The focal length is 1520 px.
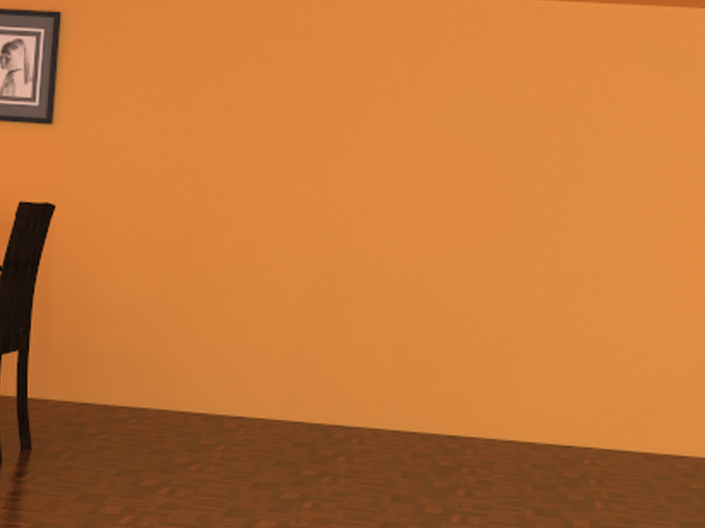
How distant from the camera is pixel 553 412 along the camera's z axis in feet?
19.5

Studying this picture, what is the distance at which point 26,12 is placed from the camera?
20.0ft

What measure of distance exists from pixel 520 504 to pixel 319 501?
624 millimetres

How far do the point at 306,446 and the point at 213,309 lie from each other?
87 centimetres

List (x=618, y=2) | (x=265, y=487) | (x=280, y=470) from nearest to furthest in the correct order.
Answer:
(x=265, y=487)
(x=280, y=470)
(x=618, y=2)

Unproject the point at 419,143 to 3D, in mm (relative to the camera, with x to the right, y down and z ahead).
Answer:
(262, -476, 5959)

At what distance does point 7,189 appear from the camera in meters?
6.14

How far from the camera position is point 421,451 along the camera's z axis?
5513mm

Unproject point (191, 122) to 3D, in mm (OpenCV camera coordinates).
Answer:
(-646, -567, 6056)

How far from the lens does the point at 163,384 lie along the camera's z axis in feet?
20.0

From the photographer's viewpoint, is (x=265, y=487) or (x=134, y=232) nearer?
(x=265, y=487)

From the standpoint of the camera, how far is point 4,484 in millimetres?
4358

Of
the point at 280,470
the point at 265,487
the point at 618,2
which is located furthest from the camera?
the point at 618,2

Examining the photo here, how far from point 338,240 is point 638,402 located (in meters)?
1.31

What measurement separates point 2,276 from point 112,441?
2.77 ft

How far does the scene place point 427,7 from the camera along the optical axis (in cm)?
594

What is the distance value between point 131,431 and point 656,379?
78.7 inches

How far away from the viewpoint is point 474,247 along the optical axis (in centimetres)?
595

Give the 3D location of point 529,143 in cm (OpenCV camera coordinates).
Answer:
(69, -47, 591)

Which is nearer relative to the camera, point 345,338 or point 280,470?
point 280,470

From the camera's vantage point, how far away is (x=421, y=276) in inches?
235

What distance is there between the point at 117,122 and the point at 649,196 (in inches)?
83.5
